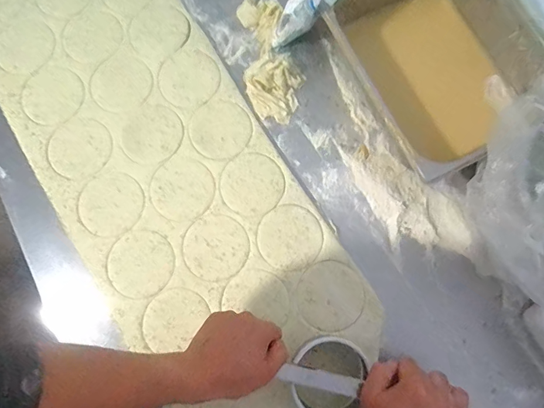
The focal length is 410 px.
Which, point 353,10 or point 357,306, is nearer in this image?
point 357,306

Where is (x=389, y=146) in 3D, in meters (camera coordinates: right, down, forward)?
(0.191, -0.093, 0.672)

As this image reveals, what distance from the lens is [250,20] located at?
73.2 centimetres

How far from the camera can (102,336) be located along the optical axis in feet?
1.934

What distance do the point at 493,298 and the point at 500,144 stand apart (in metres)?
0.241

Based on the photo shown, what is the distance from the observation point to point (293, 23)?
2.121ft

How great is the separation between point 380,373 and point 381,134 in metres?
0.372

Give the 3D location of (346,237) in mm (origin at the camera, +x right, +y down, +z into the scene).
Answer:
(116, 51, 642)

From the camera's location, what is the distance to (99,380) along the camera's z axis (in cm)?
40.6

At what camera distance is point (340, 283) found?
60.6cm

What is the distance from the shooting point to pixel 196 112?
69.6 cm

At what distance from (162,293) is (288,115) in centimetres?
34.2

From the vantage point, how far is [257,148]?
0.663 m

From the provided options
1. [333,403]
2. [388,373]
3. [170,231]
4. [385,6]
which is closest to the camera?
[388,373]

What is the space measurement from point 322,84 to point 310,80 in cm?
2.1

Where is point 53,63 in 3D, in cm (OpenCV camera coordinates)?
(-38.1, -24.6, 72.8)

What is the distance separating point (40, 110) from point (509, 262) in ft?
2.417

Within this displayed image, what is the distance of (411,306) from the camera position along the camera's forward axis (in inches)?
24.68

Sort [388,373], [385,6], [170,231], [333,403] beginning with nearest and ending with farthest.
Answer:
1. [388,373]
2. [333,403]
3. [170,231]
4. [385,6]

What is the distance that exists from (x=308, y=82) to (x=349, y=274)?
1.058 ft

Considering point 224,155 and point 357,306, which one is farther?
point 224,155

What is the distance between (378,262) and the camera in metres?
0.634

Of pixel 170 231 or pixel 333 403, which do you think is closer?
pixel 333 403
